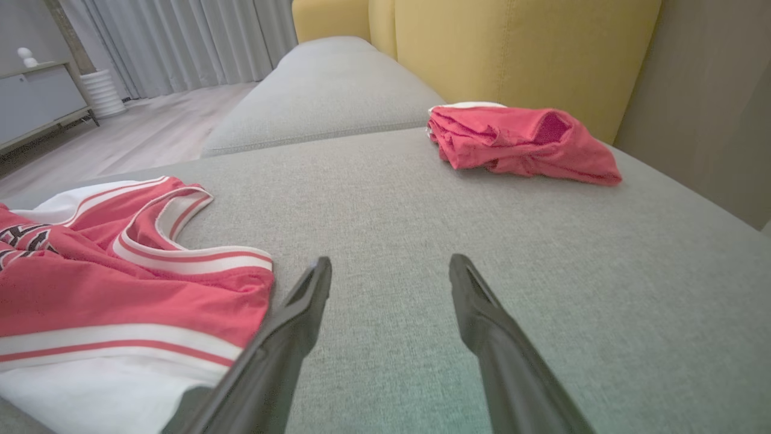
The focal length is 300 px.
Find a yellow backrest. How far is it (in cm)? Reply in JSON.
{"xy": [520, 53], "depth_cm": 50.4}
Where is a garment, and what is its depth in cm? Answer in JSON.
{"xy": [526, 142], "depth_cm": 25.8}
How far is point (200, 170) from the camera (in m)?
0.355
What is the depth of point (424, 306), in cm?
17.9
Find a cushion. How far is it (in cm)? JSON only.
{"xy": [338, 91], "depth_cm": 68.5}
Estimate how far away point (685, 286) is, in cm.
18.0
